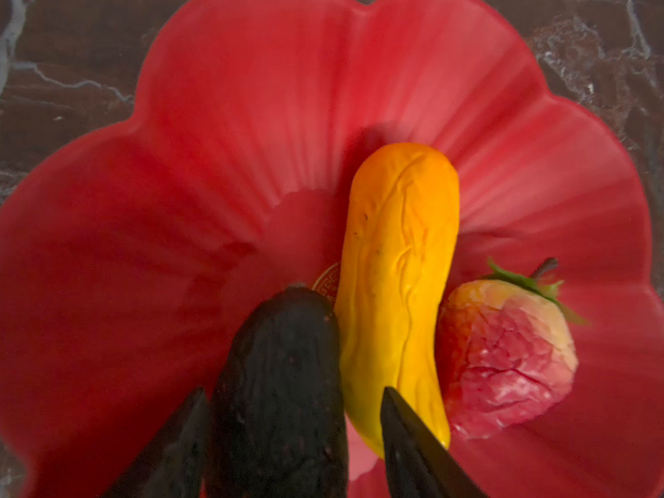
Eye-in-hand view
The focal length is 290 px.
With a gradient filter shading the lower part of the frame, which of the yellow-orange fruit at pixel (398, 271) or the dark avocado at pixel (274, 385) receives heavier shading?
the dark avocado
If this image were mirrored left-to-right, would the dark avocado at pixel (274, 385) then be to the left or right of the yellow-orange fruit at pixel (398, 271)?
right
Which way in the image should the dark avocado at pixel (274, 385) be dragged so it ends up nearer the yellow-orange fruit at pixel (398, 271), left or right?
right
